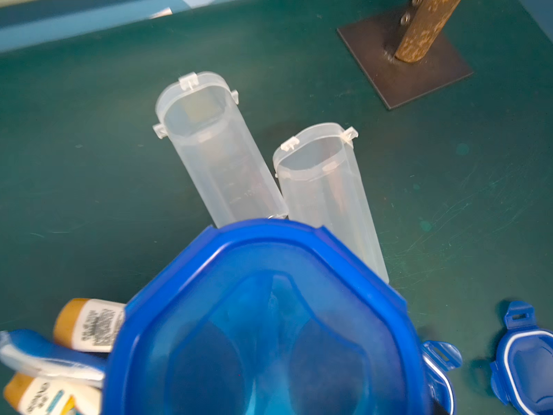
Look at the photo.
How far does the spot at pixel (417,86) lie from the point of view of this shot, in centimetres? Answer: Roughly 32.8 centimetres from the viewpoint.
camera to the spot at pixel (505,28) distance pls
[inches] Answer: It's roughly 14.9 inches from the lens.
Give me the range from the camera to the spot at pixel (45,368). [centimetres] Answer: 17.6 centimetres.
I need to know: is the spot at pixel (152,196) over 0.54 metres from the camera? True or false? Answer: false
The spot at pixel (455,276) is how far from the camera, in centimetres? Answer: It's about 25.8 centimetres away.
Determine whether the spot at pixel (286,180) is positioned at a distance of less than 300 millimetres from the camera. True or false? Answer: true
